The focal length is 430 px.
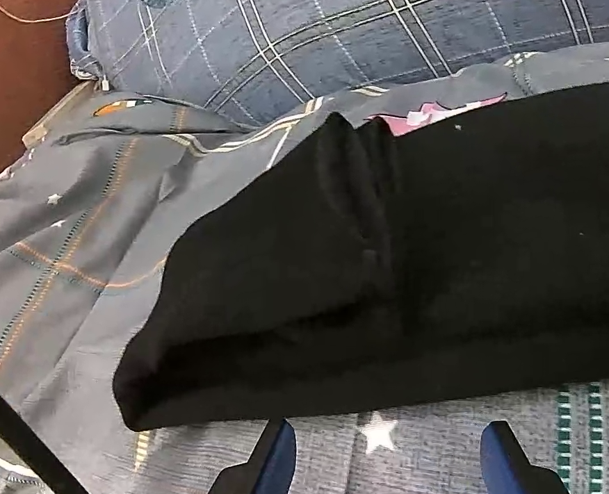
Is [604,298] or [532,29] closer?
[604,298]

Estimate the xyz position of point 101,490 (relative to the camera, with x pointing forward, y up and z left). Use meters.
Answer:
(0.201, -0.132, 0.126)

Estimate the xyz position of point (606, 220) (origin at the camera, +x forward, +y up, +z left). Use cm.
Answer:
(11.6, 1.2, -9.7)

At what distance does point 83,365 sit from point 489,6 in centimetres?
47.4

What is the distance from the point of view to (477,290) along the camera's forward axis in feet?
0.427

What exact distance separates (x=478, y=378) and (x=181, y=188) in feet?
1.364

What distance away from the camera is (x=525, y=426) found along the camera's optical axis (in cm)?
11.5

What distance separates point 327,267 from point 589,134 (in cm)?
11.6

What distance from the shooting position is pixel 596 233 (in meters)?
0.116

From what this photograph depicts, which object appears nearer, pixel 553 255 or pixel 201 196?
pixel 553 255

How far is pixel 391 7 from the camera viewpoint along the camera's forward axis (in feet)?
1.281

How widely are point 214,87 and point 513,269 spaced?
1.599 ft

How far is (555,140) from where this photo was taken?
0.146 m

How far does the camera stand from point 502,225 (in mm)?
140

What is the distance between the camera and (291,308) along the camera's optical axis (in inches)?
5.93

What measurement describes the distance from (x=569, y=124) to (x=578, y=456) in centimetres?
12.9

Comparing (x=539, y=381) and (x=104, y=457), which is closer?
(x=539, y=381)

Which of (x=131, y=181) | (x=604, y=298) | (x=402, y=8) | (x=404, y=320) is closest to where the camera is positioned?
(x=604, y=298)

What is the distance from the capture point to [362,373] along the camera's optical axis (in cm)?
14.6

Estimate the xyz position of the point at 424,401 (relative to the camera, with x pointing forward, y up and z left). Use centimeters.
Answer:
(13.6, -5.3, -4.0)

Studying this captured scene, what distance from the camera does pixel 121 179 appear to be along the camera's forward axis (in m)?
0.455

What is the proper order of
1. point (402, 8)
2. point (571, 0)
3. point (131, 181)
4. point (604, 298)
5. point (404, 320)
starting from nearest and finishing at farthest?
point (604, 298) < point (404, 320) < point (571, 0) < point (402, 8) < point (131, 181)

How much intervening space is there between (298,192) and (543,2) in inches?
13.45
